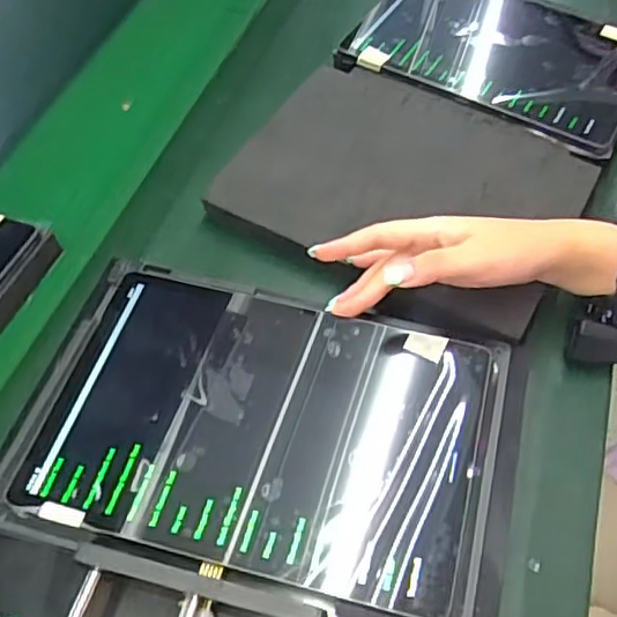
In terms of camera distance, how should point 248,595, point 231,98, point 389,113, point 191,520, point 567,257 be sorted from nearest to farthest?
1. point 248,595
2. point 191,520
3. point 567,257
4. point 389,113
5. point 231,98

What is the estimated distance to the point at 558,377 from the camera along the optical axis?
469 mm

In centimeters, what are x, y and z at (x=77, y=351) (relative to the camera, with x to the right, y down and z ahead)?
(-14.9, 2.8, 46.0)

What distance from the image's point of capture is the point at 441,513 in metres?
0.38

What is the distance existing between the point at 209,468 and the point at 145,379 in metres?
0.07

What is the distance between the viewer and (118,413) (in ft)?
1.41

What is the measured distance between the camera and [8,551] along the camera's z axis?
409 mm

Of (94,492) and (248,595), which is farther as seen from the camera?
(94,492)

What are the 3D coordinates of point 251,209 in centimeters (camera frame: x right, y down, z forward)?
(-4.3, -7.5, 52.6)

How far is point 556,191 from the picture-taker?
0.55 meters

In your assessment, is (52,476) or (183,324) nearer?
(52,476)

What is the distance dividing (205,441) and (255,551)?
2.80 inches

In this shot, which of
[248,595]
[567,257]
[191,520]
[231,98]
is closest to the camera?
[248,595]

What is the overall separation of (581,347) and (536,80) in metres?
0.28

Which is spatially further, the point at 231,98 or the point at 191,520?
the point at 231,98

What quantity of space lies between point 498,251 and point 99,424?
0.26 m

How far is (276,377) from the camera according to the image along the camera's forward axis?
437 mm

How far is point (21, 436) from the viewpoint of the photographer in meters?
0.43

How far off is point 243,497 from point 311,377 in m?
0.08

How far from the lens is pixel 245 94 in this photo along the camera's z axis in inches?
27.96

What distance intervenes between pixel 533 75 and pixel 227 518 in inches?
18.33

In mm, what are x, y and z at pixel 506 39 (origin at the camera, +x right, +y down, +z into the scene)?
(189, -257, 636)

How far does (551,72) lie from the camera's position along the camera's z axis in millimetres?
608
